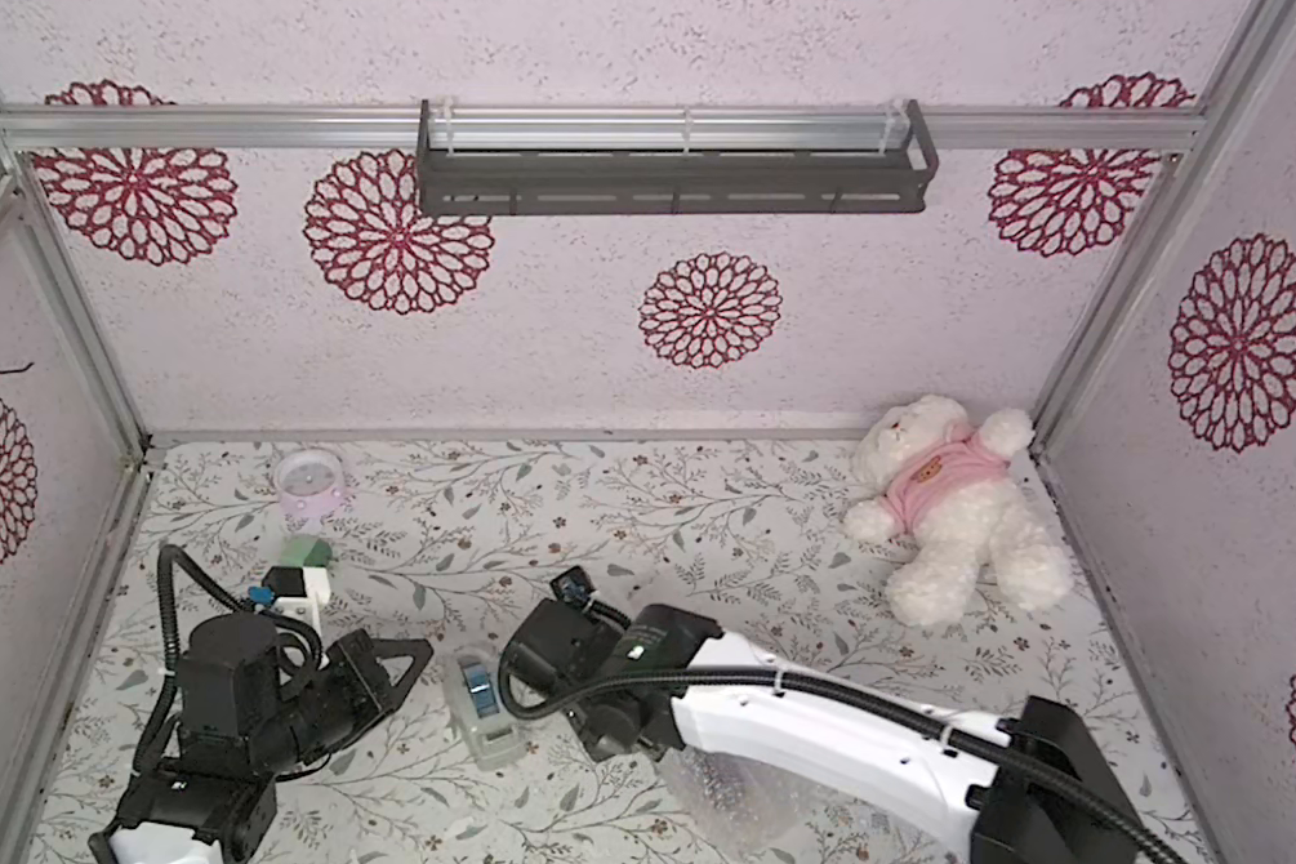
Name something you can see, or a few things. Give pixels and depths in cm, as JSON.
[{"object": "white teddy bear pink shirt", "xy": [942, 485], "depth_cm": 107.0}, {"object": "pink tape roll", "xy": [315, 490], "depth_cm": 115.1}]
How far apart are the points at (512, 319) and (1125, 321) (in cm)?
71.0
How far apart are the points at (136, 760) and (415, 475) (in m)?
0.611
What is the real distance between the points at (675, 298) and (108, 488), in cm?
76.3
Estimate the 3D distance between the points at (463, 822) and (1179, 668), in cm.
78.3
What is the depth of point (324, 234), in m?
1.057
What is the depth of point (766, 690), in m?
0.551
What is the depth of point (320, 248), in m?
1.071
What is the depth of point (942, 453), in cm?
109.2
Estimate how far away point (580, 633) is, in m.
0.664
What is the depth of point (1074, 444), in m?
1.230
